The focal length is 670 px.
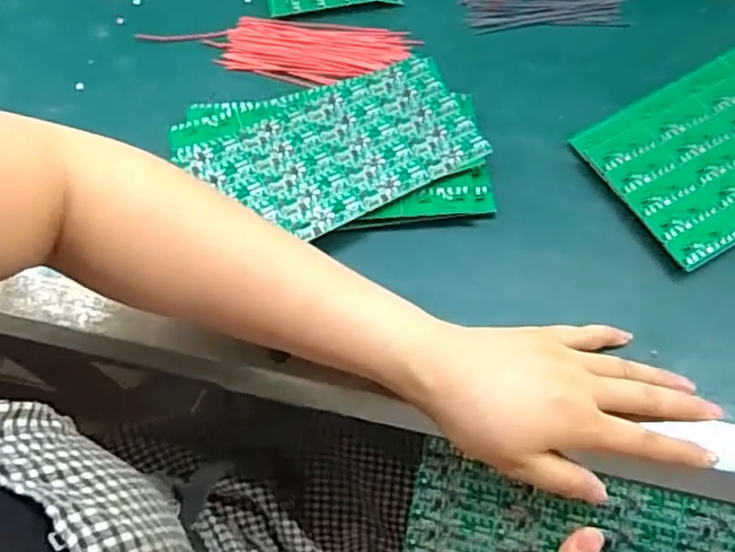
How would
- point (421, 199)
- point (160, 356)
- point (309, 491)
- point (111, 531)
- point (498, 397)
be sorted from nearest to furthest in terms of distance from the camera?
point (111, 531), point (498, 397), point (160, 356), point (421, 199), point (309, 491)

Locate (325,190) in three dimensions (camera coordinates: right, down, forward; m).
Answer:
(-0.027, -0.055, 0.434)

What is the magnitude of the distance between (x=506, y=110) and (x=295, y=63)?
161mm

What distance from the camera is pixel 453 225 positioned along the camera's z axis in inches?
17.47

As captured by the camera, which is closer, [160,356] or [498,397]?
[498,397]

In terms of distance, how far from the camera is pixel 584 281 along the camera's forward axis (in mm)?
418

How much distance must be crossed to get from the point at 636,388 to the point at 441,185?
175 mm

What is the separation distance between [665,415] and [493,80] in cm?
27.0

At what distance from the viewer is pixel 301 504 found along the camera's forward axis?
48.8 centimetres

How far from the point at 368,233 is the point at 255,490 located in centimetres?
19.2

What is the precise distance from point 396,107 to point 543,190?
11.6 cm

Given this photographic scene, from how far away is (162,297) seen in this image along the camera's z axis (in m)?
0.33

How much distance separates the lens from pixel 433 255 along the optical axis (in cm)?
43.5

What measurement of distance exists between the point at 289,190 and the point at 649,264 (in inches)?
9.29

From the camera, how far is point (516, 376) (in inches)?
13.68

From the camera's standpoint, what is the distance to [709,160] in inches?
17.18

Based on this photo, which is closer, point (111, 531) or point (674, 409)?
point (111, 531)

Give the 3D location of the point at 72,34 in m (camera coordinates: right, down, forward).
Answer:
(-0.226, -0.186, 0.526)

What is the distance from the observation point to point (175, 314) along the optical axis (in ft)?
1.11

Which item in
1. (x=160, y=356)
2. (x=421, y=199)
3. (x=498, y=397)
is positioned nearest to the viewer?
(x=498, y=397)

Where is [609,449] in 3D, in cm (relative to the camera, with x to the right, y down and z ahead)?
(12.7, 9.1, 34.7)

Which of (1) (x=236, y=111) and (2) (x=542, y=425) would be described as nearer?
(2) (x=542, y=425)

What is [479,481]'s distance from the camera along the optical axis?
37.6cm
